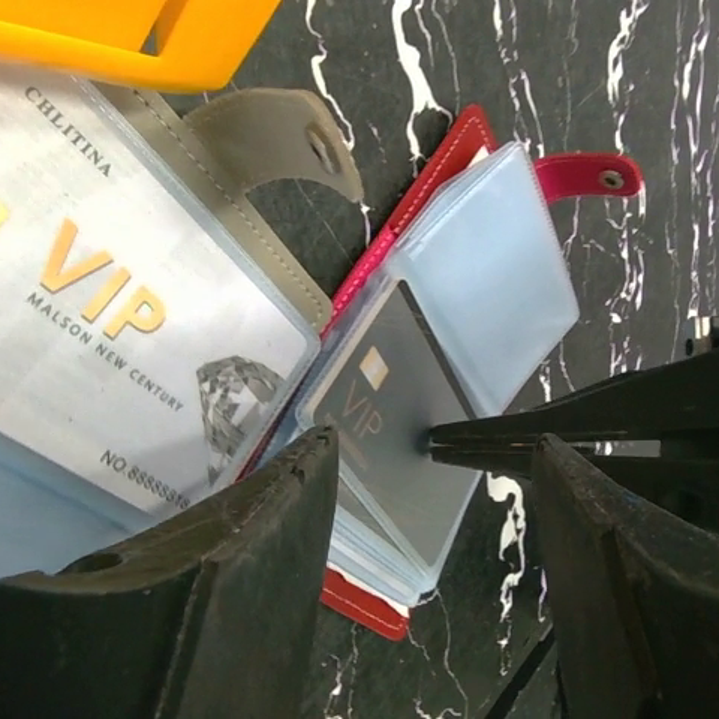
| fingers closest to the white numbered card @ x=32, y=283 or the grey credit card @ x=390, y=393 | The grey credit card |
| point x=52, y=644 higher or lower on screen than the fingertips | Lower |
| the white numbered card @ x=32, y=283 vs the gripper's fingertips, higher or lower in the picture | Higher |
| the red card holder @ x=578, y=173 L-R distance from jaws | 5 cm right |
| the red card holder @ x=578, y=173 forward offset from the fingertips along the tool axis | 13 cm |
